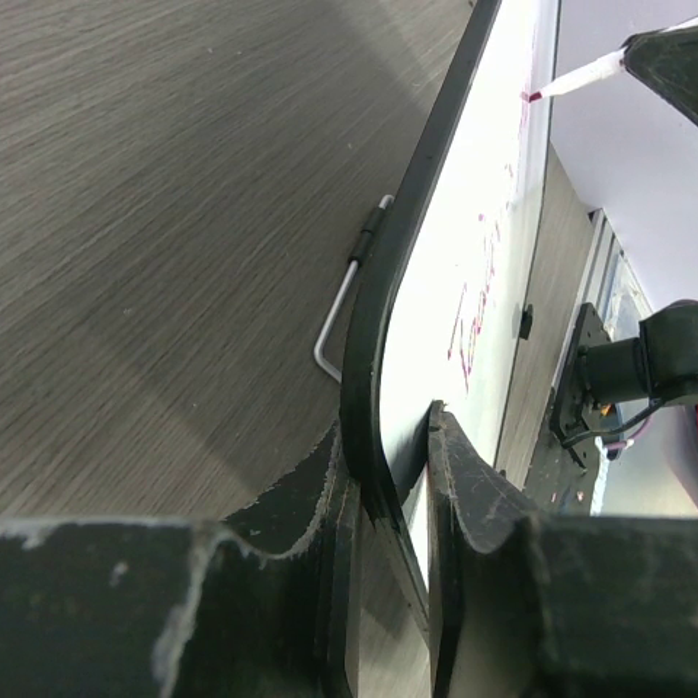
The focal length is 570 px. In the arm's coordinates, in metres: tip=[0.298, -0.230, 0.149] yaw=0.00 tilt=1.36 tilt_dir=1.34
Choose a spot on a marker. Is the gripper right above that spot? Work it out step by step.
Marker: pixel (608, 66)
Spot straight below the gripper: (153, 479)
Offset right in the picture ≈ 0.109 m
Offset up in the picture ≈ 0.187 m
Picture right, in the arm's axes = (cos(yaw), sin(yaw)) = (cos(0.00), sin(0.00)) = (1.000, 0.000)
Picture up, in the arm's axes = (-sin(yaw), cos(yaw)) = (0.000, 1.000)
Move = offset right × picture right + offset up × picture up = 0.109 × (1.000, 0.000) + 0.187 × (0.000, 1.000) = (0.109, 0.187) m
New position = tip + move = (0.298, -0.230) + (0.109, 0.187) = (0.407, -0.043) m
Distance to move = √(0.109² + 0.187²) = 0.216 m
Lined up (within 0.02 m)? 0.216 ≥ 0.02, so no
